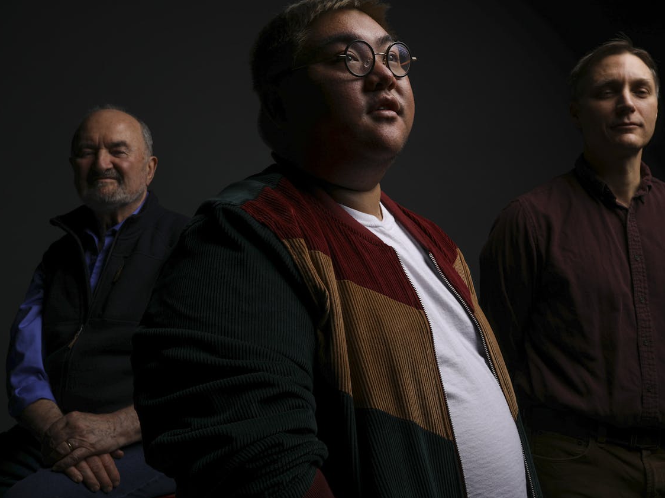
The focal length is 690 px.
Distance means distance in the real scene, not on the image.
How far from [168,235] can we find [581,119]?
4.24ft

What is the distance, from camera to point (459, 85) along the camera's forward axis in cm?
320

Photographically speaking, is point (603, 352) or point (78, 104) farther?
point (78, 104)

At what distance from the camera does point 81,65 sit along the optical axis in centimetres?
310

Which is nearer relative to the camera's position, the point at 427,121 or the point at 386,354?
the point at 386,354

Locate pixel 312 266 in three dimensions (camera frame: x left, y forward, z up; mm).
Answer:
(26, 909, -23)

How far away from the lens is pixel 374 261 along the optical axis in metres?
1.02

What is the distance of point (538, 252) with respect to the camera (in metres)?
1.80

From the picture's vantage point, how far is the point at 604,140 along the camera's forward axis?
6.02ft

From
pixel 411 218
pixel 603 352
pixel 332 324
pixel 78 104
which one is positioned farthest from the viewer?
pixel 78 104

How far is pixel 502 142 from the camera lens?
126 inches

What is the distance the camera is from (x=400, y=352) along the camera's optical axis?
3.07 feet

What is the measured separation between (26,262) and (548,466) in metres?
2.36

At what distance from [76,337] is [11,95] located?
1553 mm

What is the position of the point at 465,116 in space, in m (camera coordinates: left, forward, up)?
(-0.62, 3.19, 0.62)

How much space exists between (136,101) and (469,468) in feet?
8.41

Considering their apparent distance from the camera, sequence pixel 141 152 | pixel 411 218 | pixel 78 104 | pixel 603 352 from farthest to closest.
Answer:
1. pixel 78 104
2. pixel 141 152
3. pixel 603 352
4. pixel 411 218

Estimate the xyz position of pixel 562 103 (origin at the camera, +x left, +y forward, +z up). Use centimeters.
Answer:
(-109, 320, 69)

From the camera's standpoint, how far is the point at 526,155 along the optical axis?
10.5 feet

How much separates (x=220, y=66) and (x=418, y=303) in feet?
7.95

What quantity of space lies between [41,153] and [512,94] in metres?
2.15

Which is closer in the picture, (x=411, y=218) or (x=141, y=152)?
(x=411, y=218)

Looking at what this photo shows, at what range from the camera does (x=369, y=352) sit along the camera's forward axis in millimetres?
920
